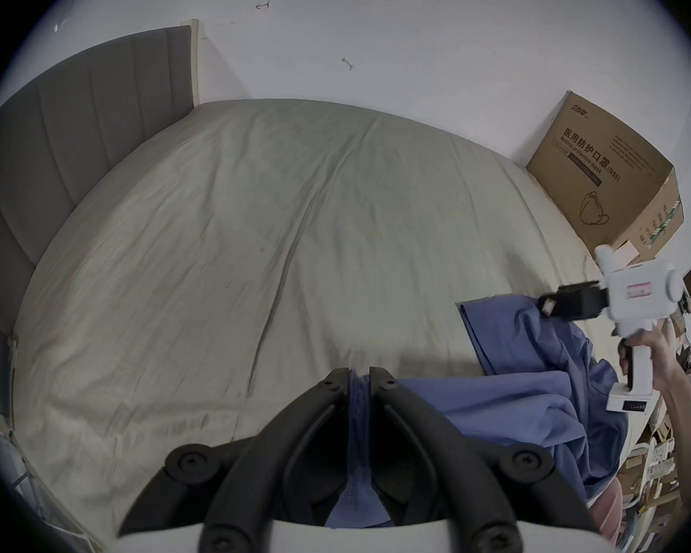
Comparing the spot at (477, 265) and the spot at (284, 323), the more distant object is the spot at (477, 265).
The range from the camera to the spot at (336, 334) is 209 mm.
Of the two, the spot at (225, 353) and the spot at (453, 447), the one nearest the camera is the spot at (453, 447).
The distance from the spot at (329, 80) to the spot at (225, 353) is 881 mm.
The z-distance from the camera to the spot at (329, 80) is 618 mm.
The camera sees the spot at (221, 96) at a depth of 627 mm.
